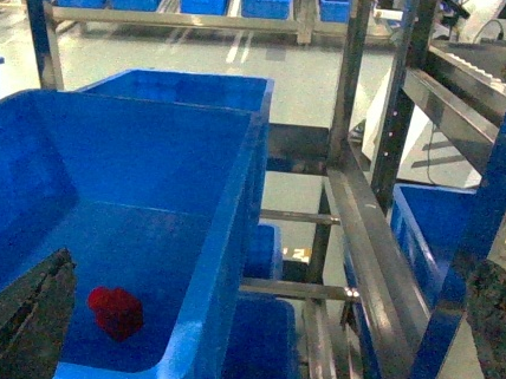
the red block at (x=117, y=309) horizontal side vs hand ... left
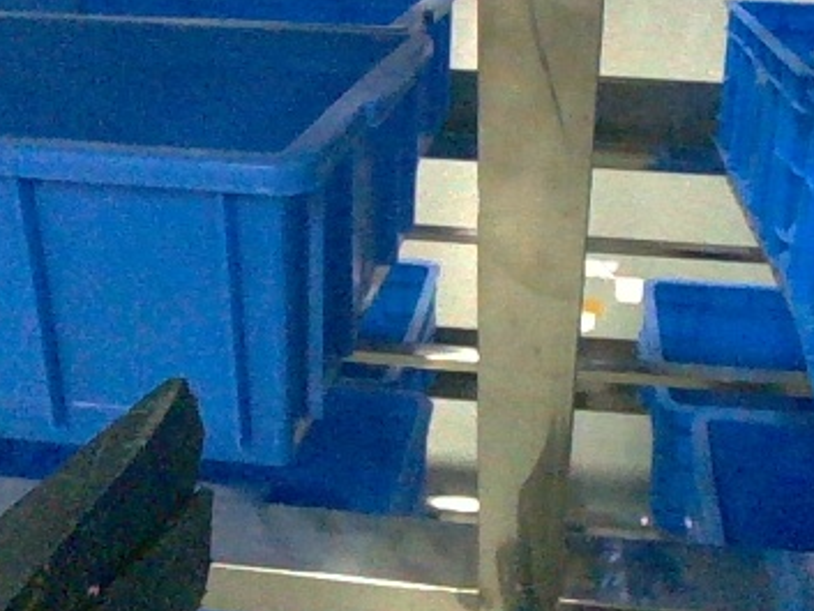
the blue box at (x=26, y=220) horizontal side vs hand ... left
